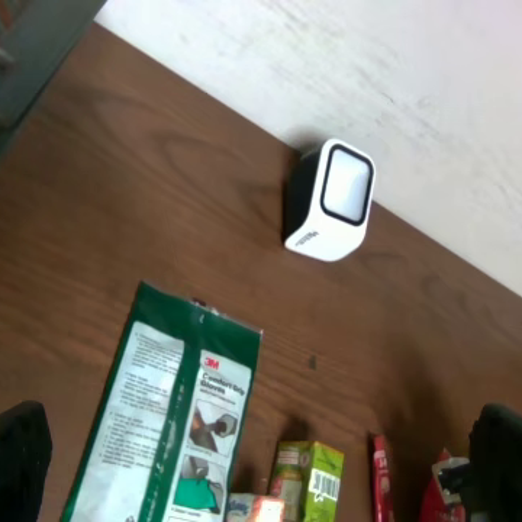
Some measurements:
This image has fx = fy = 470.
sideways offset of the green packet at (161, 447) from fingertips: 3 inches to the left.
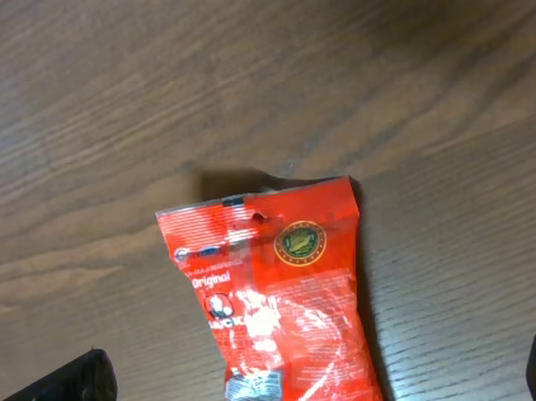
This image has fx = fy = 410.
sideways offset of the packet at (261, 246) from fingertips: 1 inch to the left.
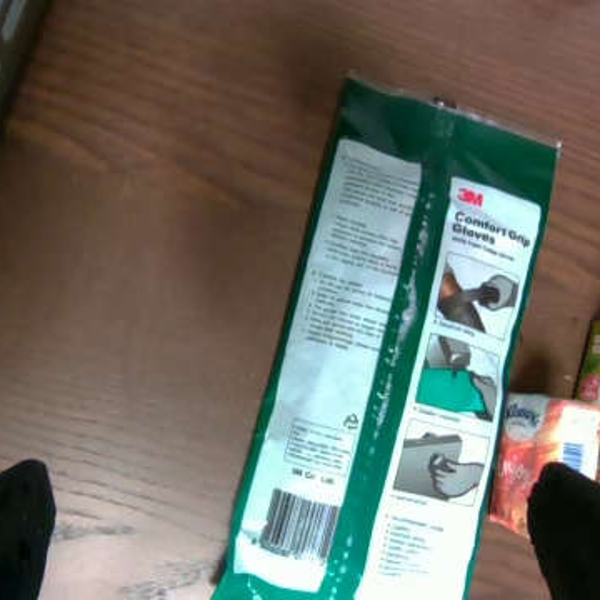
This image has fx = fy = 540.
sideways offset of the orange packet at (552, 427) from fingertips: 5 inches to the right.
